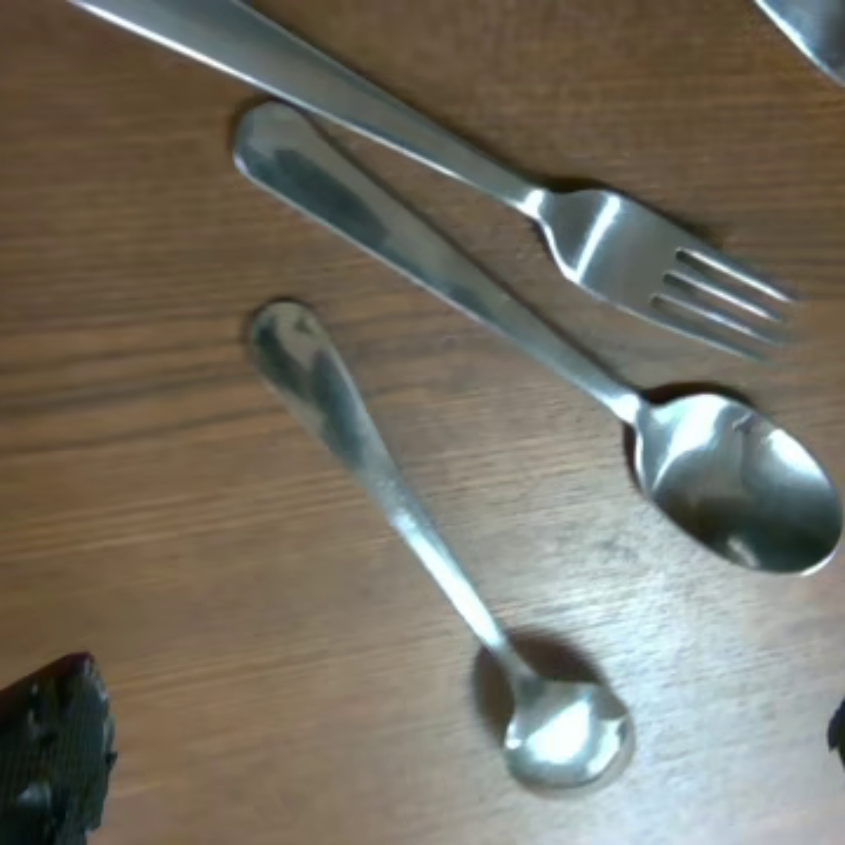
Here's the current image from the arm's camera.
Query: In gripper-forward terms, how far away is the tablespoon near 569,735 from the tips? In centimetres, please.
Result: 10.7
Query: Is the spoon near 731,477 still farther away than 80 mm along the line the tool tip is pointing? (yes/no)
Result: yes
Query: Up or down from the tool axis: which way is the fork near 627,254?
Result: up
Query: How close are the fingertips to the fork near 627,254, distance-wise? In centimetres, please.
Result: 13.9
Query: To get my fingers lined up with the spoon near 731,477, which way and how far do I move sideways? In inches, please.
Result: right: 3.0
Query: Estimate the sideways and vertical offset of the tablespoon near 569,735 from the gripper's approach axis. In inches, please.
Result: right: 1.2, down: 4.8
